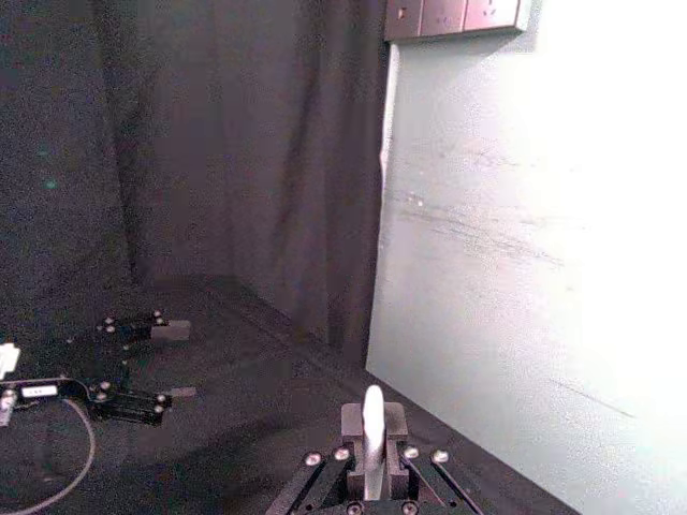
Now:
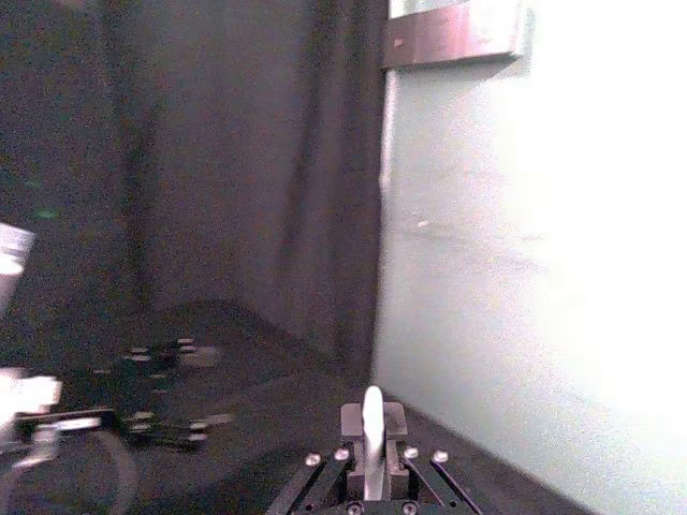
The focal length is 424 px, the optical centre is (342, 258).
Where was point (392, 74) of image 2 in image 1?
[392, 47]
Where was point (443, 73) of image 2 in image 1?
[446, 46]
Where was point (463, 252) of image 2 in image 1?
[459, 234]
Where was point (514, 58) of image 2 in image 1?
[520, 31]
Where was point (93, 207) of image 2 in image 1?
[84, 179]
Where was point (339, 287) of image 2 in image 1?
[335, 266]
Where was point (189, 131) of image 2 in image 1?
[182, 103]
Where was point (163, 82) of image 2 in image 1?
[155, 51]
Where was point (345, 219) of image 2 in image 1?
[341, 197]
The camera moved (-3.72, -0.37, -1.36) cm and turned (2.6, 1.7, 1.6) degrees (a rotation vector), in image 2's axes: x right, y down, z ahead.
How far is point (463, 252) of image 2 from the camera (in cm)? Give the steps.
Match in image 1: (459, 234)
Lens distortion: small
With the camera's turn undone = (459, 234) rotated by (-2.6, -1.7, -1.6) degrees = (445, 250)
Parallax in x = 445 − 463 = -18 px
Pixels from centre = 445 − 342 = 103 px
Depth = (focal length × move right − pixels from centre × move ahead) / parallax = (424 × (-3.72) − 103 × (-1.36)) / (-18) = (-1577.28 − (-140.08)) / (-18) = -1437.2 / (-18) = 79.8 cm
